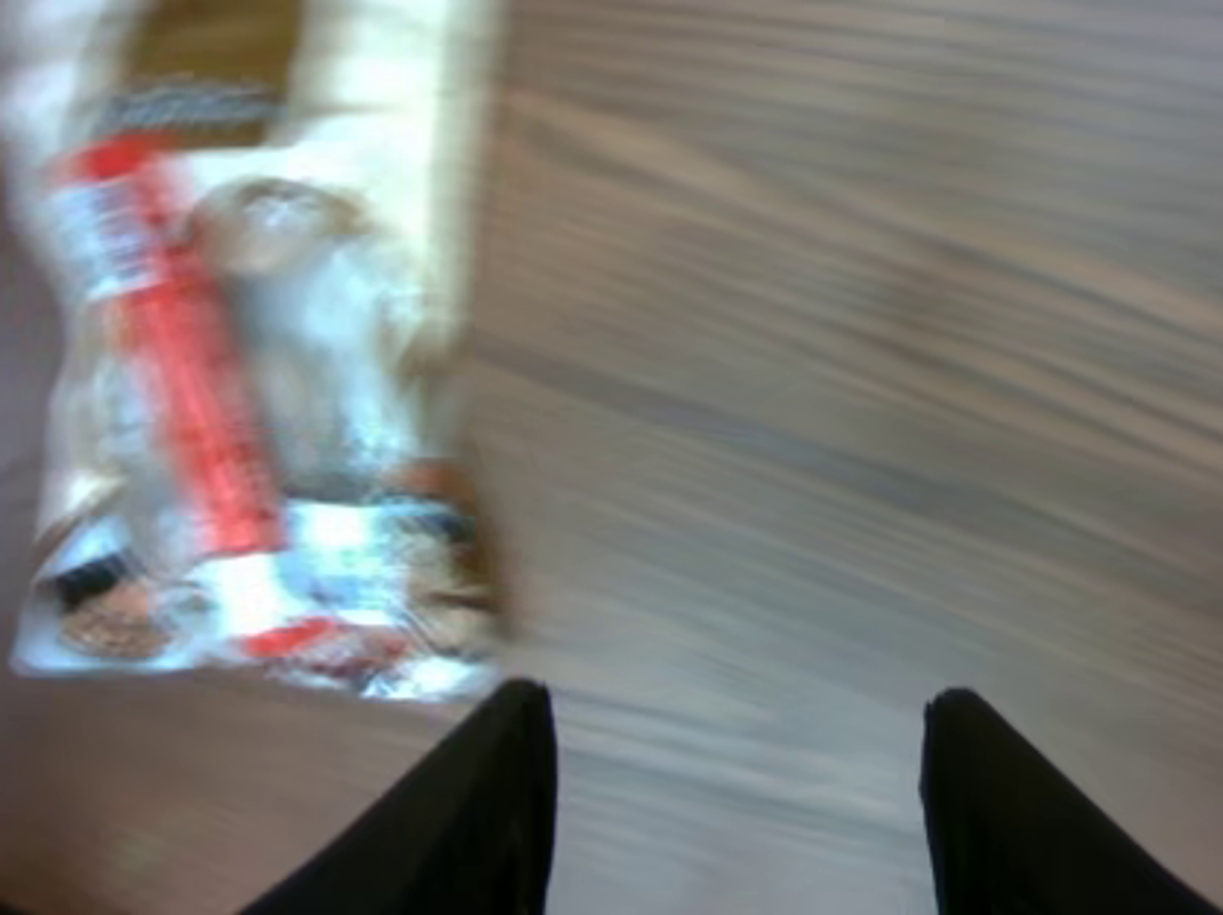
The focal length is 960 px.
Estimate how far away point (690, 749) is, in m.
0.304
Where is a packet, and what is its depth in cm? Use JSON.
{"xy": [224, 112], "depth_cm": 26.5}
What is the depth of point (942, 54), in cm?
24.6
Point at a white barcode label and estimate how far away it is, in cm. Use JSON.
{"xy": [101, 227], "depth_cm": 28.4}
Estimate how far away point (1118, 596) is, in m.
0.266
